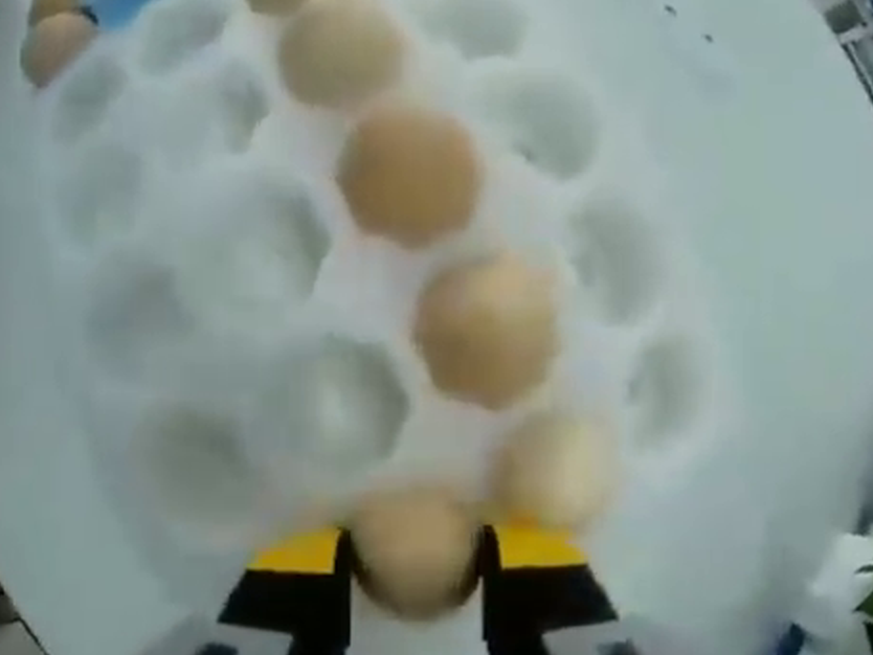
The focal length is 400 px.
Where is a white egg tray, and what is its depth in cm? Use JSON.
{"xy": [251, 382], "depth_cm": 11.7}
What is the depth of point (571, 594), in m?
0.070
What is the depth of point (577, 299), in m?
0.119
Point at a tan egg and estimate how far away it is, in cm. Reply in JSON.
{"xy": [485, 315], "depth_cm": 10.2}
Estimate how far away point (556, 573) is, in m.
0.078
